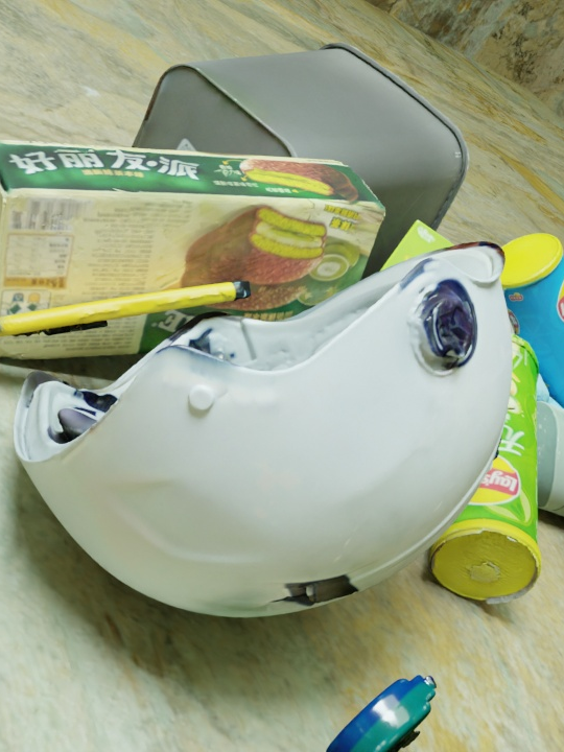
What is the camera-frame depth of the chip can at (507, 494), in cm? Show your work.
Opposite edges: (531, 348), (439, 584)
Physical size parallel to the image plane ≈ 18.3 cm
Apparent size = sqrt((531 - 439)^2 + (584 - 348)^2) = 253 px
Focal length ≈ 960 px
Distance = focal length * physical size / apparent size = 960 * 18.3 / 253 = 69.4 cm
